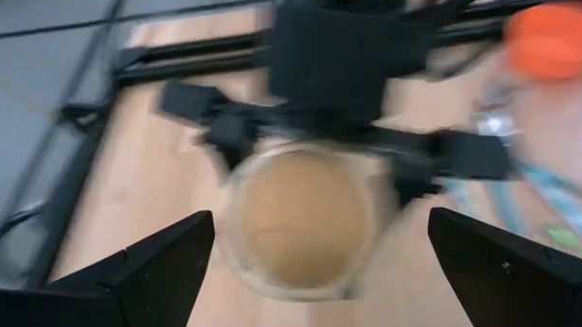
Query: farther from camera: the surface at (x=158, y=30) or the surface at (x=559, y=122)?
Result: surface at (x=158, y=30)
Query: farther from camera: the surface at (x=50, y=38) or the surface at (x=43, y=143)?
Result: surface at (x=50, y=38)
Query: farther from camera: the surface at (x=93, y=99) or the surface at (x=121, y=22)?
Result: surface at (x=121, y=22)
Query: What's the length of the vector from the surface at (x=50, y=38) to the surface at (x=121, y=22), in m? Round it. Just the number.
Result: 0.5
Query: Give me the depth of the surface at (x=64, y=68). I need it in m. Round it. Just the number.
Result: 2.0
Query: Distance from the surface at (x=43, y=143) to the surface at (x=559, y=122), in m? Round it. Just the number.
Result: 2.1
